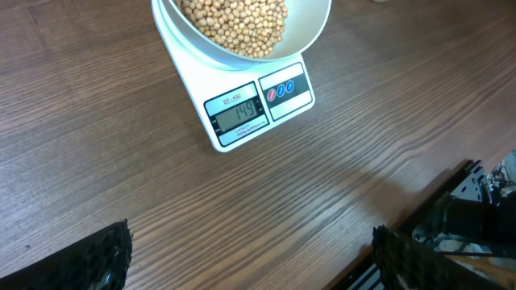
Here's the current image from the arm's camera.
distance, fingertips to the scale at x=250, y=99 ... 227 millimeters
the display distance along gripper axis ... 217 millimeters
the display L/R of the fingertips ... left
